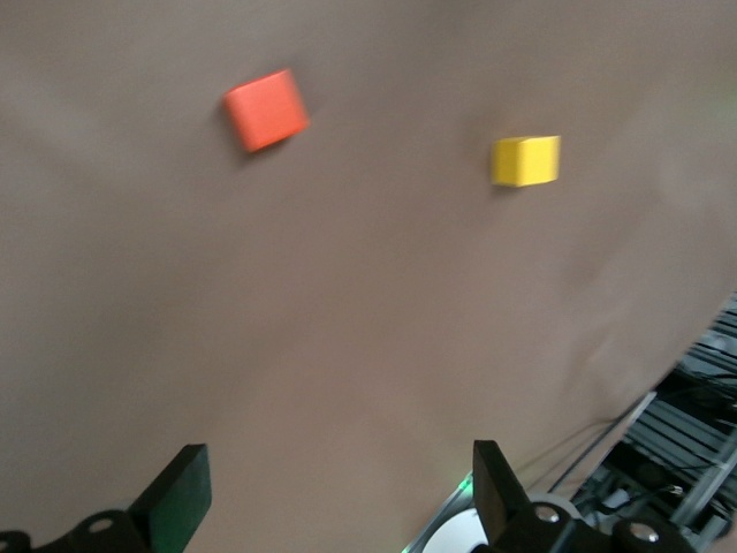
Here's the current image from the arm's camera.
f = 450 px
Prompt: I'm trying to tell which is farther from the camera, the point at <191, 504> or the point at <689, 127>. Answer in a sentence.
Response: When the point at <191, 504> and the point at <689, 127> are compared by camera distance, the farther is the point at <689, 127>.

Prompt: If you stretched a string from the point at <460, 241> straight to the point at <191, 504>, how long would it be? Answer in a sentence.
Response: The point at <460, 241> and the point at <191, 504> are 0.452 m apart.

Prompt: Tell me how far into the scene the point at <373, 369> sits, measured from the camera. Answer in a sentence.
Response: The camera sees the point at <373, 369> at a depth of 0.539 m.

